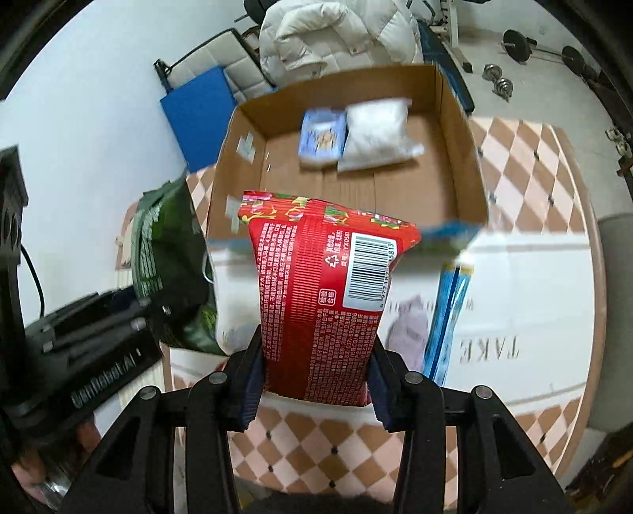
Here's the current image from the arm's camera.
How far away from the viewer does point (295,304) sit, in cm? 8.9
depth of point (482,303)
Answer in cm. 27.1
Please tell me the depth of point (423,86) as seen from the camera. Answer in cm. 26.5
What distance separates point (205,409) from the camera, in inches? 2.3
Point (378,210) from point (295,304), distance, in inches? 11.2
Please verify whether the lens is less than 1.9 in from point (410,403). No
